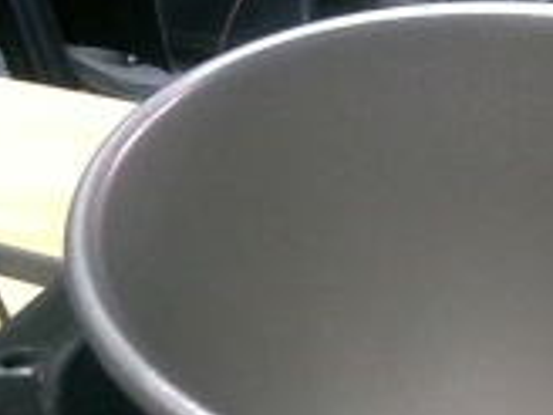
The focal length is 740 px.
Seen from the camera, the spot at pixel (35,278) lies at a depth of 7 in.
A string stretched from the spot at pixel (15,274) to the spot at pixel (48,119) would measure 11 in.
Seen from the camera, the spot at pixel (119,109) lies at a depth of 18 in.
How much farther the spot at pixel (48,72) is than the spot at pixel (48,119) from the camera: 41 in.
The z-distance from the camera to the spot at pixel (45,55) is 59 in.
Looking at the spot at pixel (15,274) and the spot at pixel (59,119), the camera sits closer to the spot at pixel (15,274).
